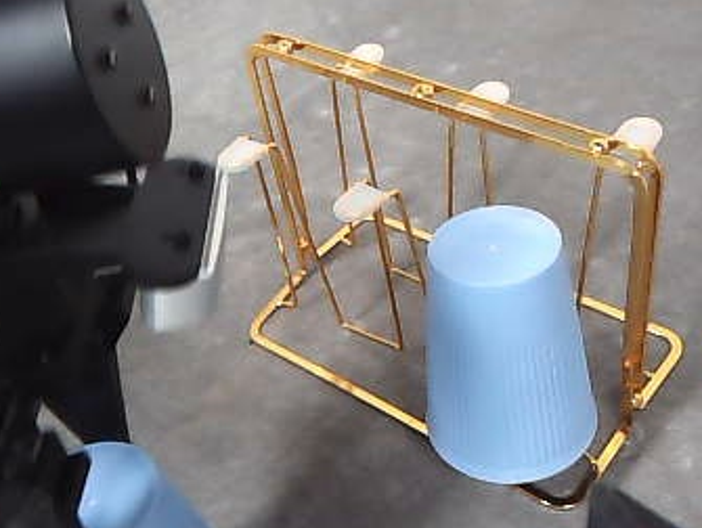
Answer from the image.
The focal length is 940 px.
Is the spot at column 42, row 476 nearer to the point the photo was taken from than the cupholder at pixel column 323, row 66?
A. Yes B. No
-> A.
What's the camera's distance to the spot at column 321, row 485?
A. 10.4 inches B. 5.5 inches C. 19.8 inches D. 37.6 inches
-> C.
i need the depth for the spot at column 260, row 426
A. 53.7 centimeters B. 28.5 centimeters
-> A.
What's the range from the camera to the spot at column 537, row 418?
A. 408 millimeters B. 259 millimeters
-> A.
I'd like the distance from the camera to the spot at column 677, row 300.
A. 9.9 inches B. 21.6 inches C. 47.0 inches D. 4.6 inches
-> B.
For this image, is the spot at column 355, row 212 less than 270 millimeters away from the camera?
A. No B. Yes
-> A.
